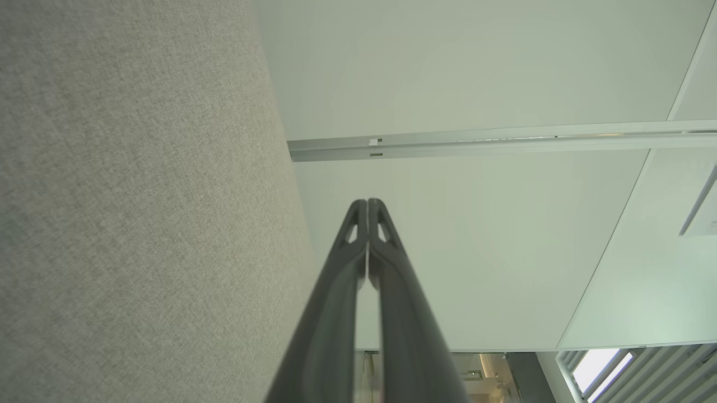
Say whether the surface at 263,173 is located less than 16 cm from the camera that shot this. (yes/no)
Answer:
no
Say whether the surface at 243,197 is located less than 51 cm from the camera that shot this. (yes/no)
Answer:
yes
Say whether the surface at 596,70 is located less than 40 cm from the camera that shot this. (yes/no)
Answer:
no
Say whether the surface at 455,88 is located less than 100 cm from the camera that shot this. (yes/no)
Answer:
yes
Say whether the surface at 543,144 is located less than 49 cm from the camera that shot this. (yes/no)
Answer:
no
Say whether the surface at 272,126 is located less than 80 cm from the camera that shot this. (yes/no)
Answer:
yes
